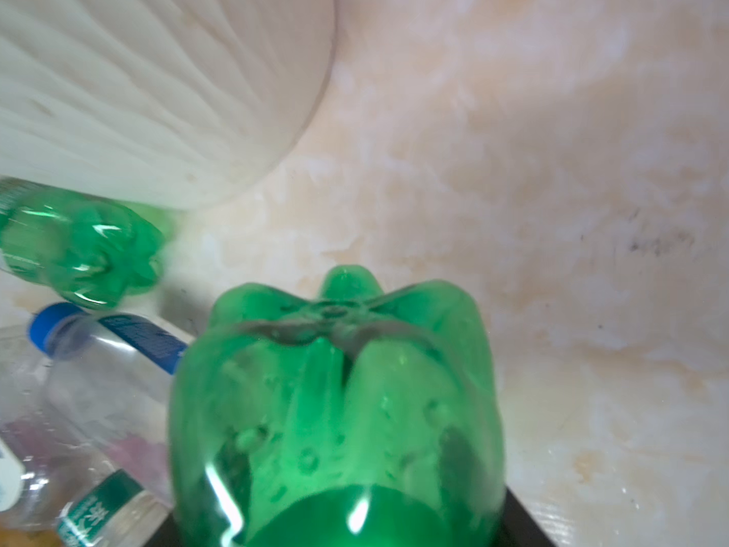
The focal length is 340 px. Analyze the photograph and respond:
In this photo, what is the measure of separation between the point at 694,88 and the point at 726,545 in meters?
0.195

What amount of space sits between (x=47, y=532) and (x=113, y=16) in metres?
0.264

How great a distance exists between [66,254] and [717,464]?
1.099ft

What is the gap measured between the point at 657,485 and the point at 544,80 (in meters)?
0.193

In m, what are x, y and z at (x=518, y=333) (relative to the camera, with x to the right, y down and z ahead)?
(0.079, 0.028, 0.184)

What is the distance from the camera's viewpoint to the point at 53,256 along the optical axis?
0.183 meters

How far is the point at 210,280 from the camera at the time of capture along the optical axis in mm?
224

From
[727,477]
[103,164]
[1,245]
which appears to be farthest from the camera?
[1,245]

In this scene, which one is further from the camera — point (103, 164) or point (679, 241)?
point (679, 241)

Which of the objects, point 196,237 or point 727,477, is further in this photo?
point 196,237

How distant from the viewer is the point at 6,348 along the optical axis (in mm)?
200

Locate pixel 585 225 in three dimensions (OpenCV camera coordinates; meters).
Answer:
(0.112, -0.023, 0.180)

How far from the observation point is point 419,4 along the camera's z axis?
0.672ft

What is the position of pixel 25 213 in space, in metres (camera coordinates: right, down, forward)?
(-0.197, -0.032, 0.186)

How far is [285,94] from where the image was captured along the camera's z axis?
180mm

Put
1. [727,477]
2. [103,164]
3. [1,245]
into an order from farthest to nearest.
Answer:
[1,245]
[727,477]
[103,164]

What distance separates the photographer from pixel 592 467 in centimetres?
17.4

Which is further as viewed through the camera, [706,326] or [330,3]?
[330,3]

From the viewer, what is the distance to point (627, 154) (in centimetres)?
17.8

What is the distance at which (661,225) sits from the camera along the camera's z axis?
0.569ft

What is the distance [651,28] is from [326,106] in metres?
0.177

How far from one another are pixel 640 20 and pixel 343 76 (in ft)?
0.529

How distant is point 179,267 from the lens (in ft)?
0.754
